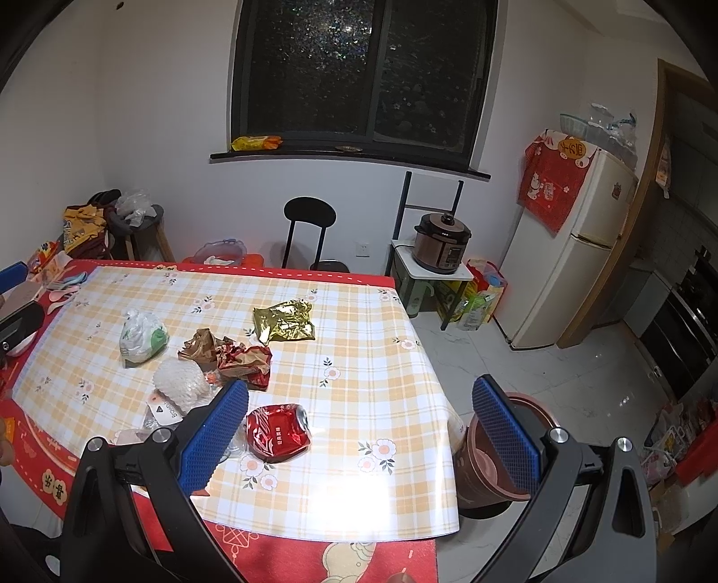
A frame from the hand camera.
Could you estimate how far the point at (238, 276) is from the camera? 0.714 m
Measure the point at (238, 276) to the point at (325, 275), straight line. 0.243 m
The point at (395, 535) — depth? 0.287 m
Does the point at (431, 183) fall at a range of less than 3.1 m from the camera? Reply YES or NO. YES
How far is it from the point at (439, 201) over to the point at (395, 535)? 1.612 m
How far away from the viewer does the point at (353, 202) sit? 1.469 m
